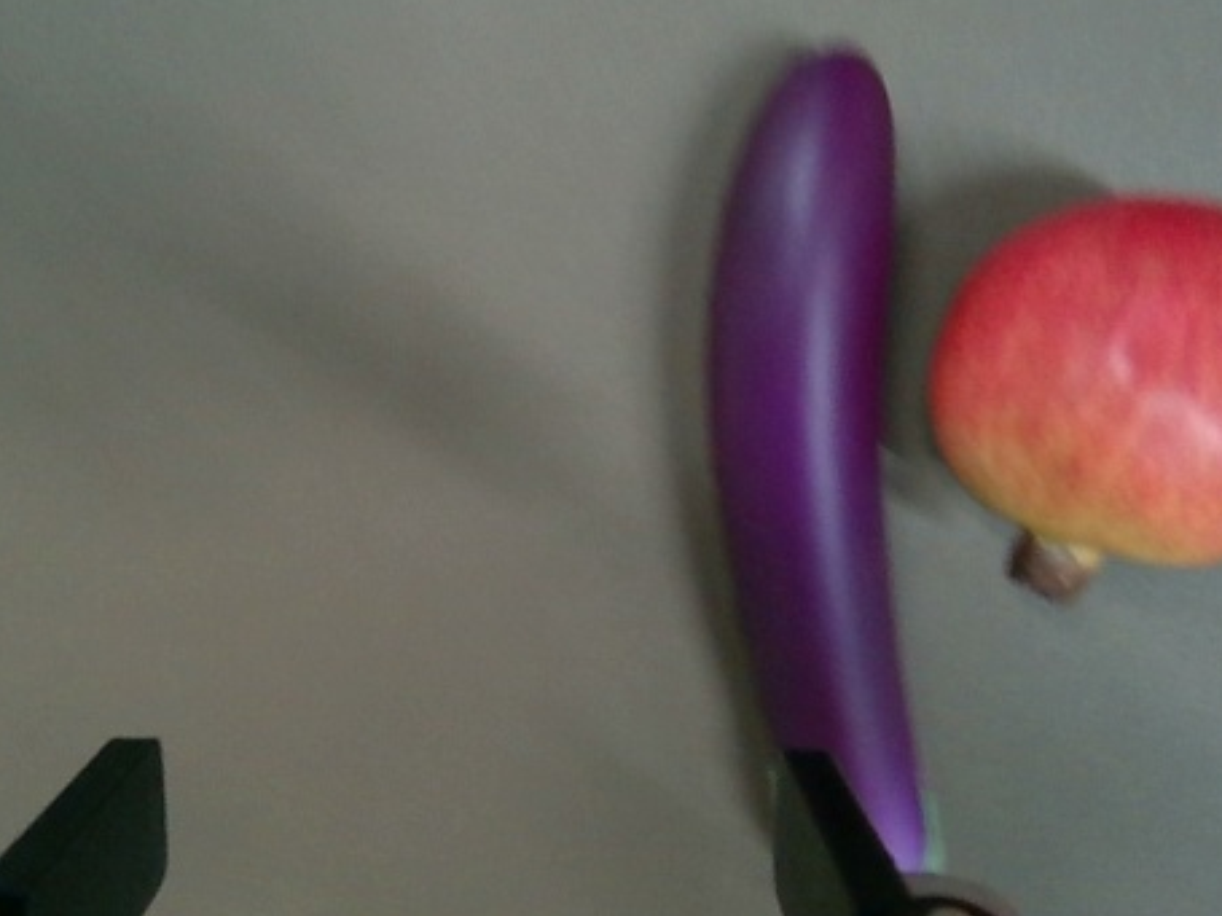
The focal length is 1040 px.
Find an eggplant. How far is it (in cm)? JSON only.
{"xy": [807, 221], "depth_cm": 21.3}
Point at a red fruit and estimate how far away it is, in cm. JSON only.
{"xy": [1140, 374], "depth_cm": 18.9}
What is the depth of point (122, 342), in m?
0.274
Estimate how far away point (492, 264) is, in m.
0.261
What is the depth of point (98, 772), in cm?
13.6
